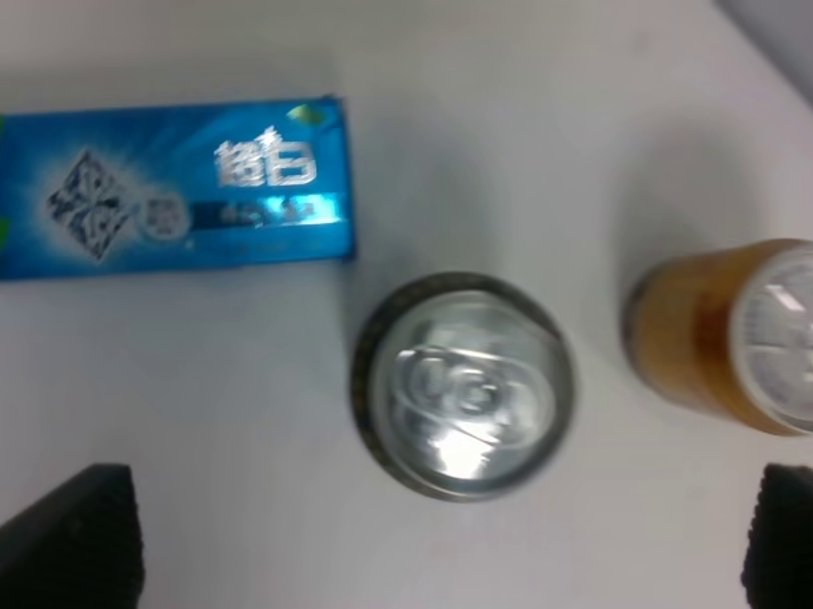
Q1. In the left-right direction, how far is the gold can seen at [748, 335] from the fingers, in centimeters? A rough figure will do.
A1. Approximately 9 centimeters right.

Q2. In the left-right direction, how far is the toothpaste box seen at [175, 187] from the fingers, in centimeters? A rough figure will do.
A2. Approximately 9 centimeters left.

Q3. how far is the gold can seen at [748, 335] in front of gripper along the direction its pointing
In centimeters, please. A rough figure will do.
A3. Something like 12 centimeters.

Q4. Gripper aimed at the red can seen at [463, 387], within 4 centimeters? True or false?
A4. true

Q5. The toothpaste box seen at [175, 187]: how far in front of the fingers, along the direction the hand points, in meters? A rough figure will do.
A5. Still 0.17 meters.

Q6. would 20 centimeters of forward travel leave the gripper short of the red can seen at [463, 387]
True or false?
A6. false

